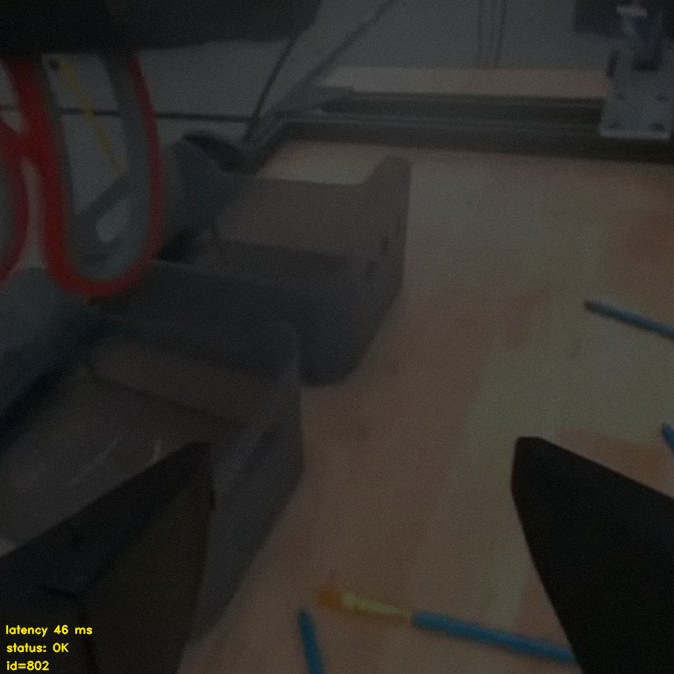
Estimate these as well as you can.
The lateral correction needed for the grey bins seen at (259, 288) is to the left.
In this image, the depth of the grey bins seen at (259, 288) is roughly 31.3 cm.
